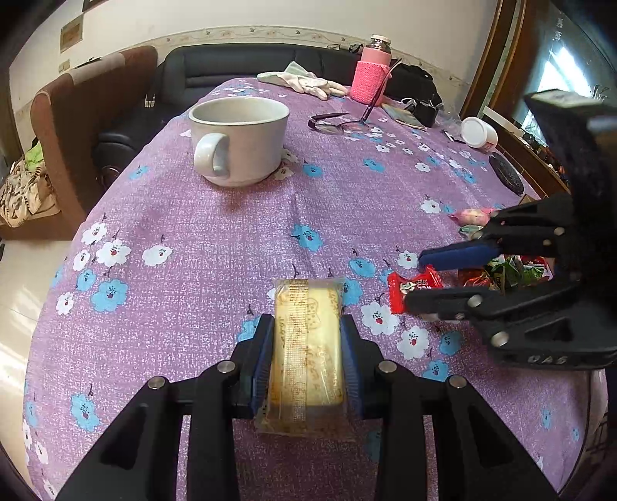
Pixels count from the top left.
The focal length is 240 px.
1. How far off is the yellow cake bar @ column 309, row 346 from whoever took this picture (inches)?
4.4in.
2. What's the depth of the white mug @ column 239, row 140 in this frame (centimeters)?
15.1cm.
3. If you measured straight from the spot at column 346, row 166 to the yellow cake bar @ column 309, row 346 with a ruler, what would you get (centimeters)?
20.6cm.
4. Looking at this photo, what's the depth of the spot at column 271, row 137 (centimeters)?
16.5cm.
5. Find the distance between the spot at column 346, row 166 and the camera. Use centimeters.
24.9cm.
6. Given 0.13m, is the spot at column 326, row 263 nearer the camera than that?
No.
